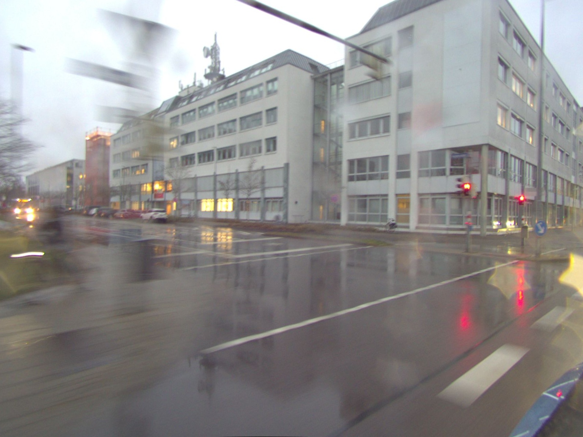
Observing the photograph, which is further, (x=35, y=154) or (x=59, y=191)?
(x=35, y=154)

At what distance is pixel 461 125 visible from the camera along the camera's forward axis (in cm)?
2957

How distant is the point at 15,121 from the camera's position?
1962 cm

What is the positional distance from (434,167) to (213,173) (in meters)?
31.3

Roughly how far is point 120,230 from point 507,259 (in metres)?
23.9

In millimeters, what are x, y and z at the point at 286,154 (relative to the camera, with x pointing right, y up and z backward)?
(-693, 7324, -42905)

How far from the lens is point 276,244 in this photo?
17656 millimetres

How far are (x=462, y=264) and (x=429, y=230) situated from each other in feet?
67.2

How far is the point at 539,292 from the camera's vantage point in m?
14.1

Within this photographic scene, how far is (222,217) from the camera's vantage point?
52338 mm

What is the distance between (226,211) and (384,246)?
122 feet

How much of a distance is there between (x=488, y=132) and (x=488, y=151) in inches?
55.8

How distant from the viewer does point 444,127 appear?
3047 cm

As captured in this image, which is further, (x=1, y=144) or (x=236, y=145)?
(x=236, y=145)

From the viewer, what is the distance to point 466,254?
14.8 meters

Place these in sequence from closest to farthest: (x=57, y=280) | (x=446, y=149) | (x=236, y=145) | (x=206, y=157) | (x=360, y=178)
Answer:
1. (x=57, y=280)
2. (x=446, y=149)
3. (x=360, y=178)
4. (x=236, y=145)
5. (x=206, y=157)

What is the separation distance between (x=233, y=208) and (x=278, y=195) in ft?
31.3

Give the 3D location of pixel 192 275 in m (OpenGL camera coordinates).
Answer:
(-2.53, -1.40, -9.10)

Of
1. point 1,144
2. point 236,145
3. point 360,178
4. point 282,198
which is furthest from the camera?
point 236,145

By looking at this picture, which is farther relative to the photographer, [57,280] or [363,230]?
[363,230]

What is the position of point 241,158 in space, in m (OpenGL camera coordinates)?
(-6.90, 7.91, -48.82)

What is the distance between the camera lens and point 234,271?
962 cm

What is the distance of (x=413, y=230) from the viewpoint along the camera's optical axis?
105ft
